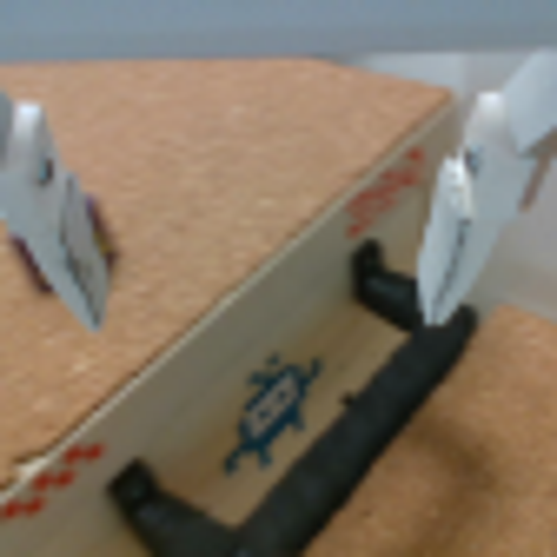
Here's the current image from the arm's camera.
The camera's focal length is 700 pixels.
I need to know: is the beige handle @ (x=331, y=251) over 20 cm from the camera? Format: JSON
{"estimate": null}
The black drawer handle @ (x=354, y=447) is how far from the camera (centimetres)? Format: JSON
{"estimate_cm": 35.2}
